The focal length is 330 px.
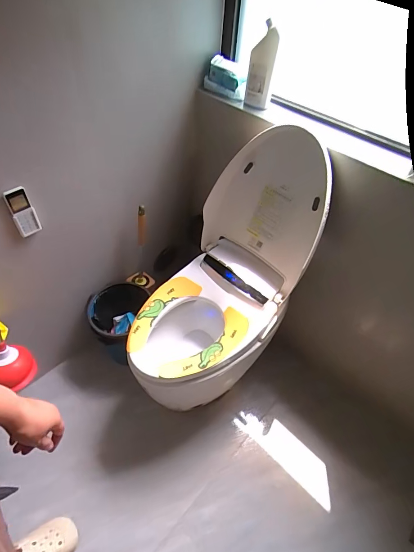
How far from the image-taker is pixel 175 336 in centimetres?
127.3

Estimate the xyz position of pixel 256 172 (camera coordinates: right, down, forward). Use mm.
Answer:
(157, -327, 1040)

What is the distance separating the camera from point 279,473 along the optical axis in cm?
121.1

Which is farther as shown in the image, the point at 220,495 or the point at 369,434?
the point at 369,434

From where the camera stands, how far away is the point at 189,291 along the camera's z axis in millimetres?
1168

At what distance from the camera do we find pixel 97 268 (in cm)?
127.3

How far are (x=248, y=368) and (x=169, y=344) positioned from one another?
1.142 ft

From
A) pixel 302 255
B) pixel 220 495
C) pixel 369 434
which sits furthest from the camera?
pixel 369 434

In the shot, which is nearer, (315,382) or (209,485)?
(209,485)

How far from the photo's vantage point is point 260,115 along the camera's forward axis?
3.362 feet

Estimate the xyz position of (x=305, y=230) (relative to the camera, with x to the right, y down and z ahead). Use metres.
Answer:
(0.303, -0.139, 1.012)

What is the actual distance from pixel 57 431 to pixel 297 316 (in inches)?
40.47

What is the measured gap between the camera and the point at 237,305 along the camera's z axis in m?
1.134

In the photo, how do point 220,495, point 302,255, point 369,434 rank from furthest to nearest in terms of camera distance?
point 369,434 → point 220,495 → point 302,255

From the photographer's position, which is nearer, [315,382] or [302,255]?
[302,255]

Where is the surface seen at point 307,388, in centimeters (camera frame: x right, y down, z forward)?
(42.3, 47.2, 138.4)

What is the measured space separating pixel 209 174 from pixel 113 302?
70.0 cm

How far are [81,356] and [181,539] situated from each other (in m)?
0.757

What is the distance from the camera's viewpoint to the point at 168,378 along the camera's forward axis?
0.979 metres

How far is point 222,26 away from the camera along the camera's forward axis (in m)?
1.073

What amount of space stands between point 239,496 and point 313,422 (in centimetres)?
41.8

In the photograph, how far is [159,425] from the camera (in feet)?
4.261

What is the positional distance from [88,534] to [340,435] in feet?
3.192
